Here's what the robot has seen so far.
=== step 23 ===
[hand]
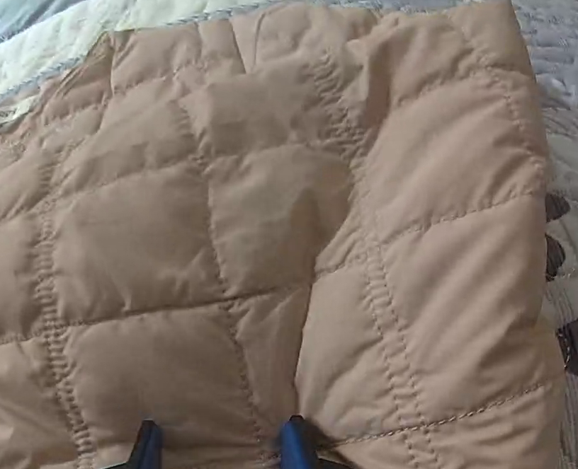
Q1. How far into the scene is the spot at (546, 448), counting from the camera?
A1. Approximately 3.1 inches.

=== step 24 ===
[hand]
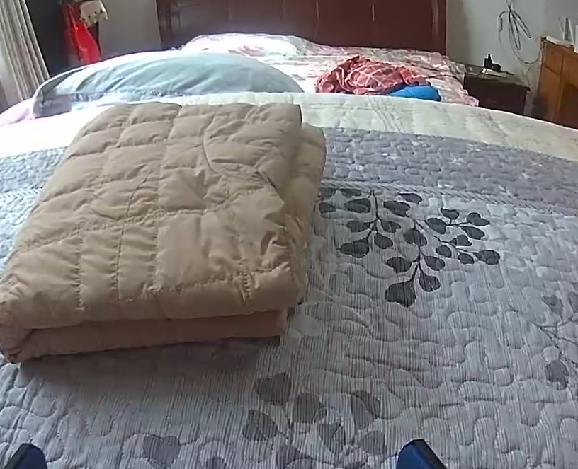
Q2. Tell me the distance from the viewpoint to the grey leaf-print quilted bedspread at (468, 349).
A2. It's roughly 11.3 inches from the lens.

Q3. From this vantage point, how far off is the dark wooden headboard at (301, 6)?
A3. 97.5 inches, roughly.

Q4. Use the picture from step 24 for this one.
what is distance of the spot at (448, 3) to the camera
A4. Close to 94.8 inches.

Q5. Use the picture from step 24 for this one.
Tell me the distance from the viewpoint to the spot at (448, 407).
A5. 9.8 inches, roughly.

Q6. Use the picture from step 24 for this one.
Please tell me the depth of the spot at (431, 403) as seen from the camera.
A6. Approximately 9.9 inches.

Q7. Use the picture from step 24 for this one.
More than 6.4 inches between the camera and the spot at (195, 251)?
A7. yes

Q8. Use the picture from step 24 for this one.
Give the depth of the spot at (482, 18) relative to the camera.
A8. Depth: 95.2 inches.

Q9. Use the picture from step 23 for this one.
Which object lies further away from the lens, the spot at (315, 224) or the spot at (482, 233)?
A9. The more distant is the spot at (315, 224).

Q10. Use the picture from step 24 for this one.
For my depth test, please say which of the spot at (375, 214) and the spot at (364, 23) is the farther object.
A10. The spot at (364, 23) is the more distant one.

